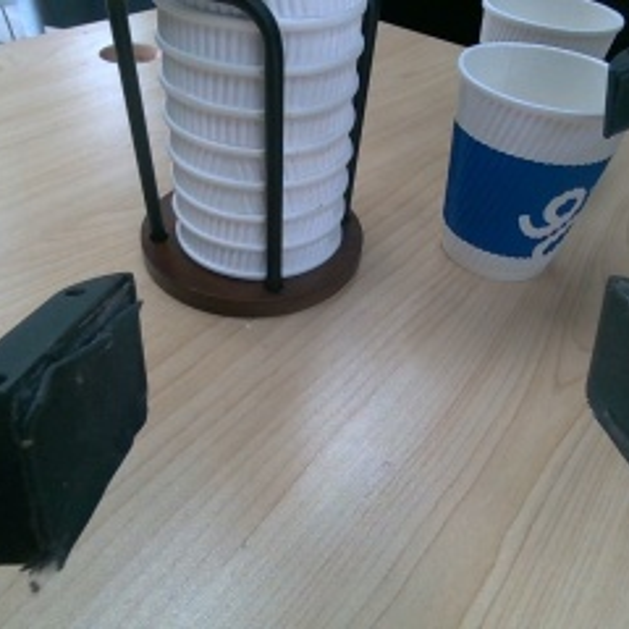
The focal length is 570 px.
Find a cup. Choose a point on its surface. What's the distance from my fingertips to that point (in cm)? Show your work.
Where the fingertips would meet: at (383, 324), depth ≈ 11.2 cm
Cup: at (530, 153), depth ≈ 23.3 cm
Ahead = object depth − fingertip depth = 23.3 − 11.2 = 12.1 cm
Right of the fingertips ≈ 7.1 cm
Down from the fingertips ≈ -6.8 cm
Total distance = √(ahead² + right² + down²) = √(12.1² + 7.1² + (-6.8)²) = 15.6 cm
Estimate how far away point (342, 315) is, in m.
0.26
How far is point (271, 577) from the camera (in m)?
0.17
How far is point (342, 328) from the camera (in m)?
0.25
